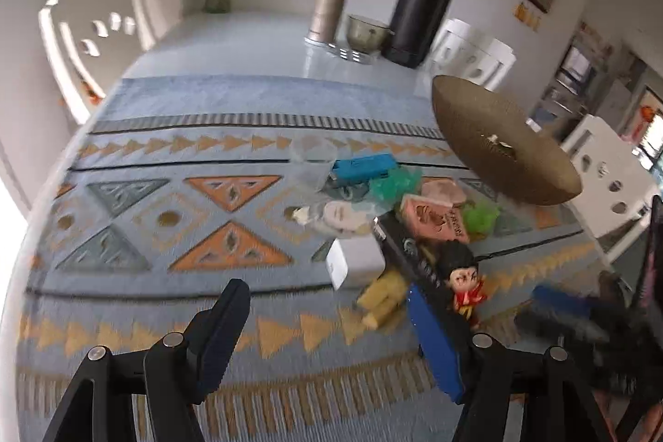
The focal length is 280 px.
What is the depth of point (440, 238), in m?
0.213
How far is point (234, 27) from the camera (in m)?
0.566
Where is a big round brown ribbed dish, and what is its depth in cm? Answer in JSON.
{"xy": [476, 135], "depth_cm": 25.4}
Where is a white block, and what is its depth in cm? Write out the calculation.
Pixel: (356, 260)
Opposite edges: (327, 265), (384, 258)
Apparent span = √((384 - 327)² + (265 - 258)²) = 57 px
True span ≈ 3.8 cm
Distance from the camera = focal length · true span / apparent span = 280 · 3.8 / 57 = 18.7 cm
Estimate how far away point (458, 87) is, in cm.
39.5
